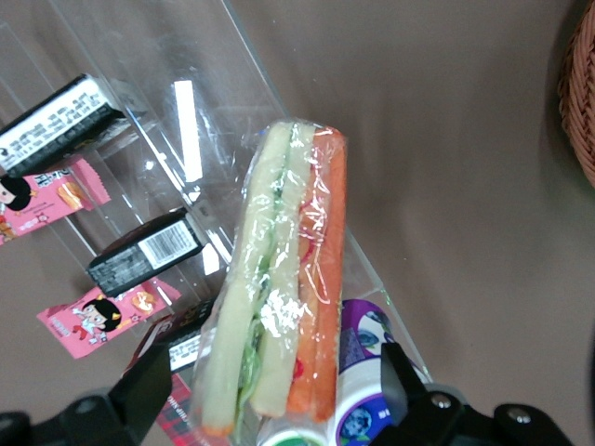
<question>Can you tell how far the surface at <126, 359> is from the camera? A rough figure will do.</question>
<answer>41 cm</answer>
<question>So how far away from us is the sandwich at <279, 288> in this picture? A rough figure will do.</question>
<answer>14 cm</answer>
